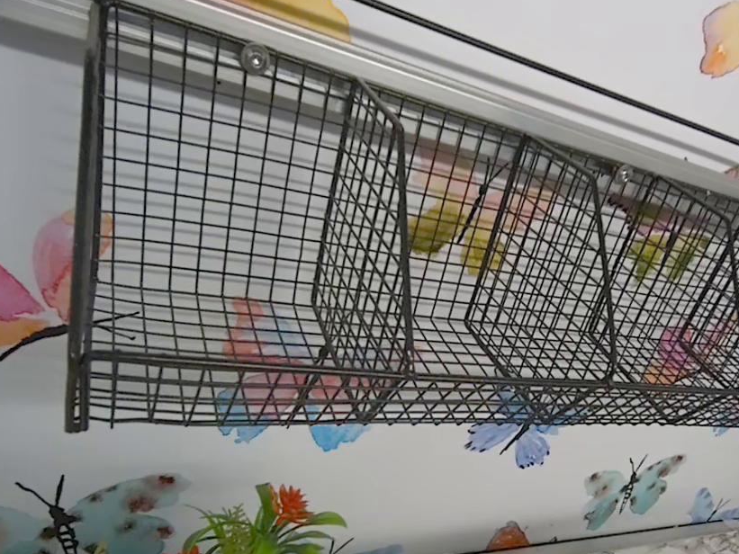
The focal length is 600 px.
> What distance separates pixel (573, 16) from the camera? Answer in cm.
38.7
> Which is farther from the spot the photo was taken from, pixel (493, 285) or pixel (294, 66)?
pixel (493, 285)
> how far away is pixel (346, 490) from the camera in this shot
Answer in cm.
52.2
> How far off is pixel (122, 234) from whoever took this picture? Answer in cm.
36.6
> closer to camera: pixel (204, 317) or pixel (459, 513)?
pixel (204, 317)
